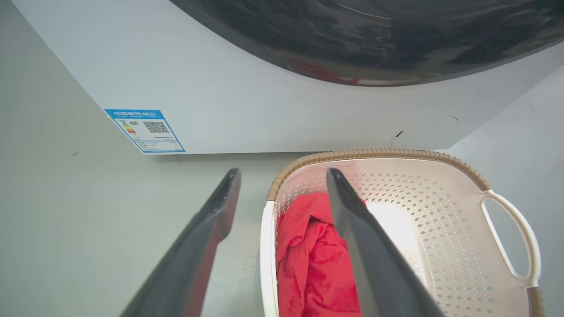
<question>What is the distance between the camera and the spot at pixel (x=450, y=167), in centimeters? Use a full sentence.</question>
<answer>The camera sees the spot at pixel (x=450, y=167) at a depth of 28.5 cm.</answer>
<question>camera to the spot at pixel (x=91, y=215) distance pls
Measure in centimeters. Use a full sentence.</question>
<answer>The range from the camera to the spot at pixel (x=91, y=215) is 34.1 cm.</answer>
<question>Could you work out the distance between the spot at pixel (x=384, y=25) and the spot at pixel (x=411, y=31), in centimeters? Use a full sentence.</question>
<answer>The Euclidean distance from the spot at pixel (x=384, y=25) to the spot at pixel (x=411, y=31) measures 2.5 cm.</answer>
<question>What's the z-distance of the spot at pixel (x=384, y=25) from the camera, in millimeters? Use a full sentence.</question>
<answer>From where the picture was taken, the spot at pixel (x=384, y=25) is about 171 mm away.</answer>
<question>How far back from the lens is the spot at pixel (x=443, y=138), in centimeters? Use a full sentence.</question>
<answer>Along the camera's viewing axis, the spot at pixel (x=443, y=138) is 40.2 cm out.</answer>
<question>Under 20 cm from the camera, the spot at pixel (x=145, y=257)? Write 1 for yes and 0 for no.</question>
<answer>0</answer>
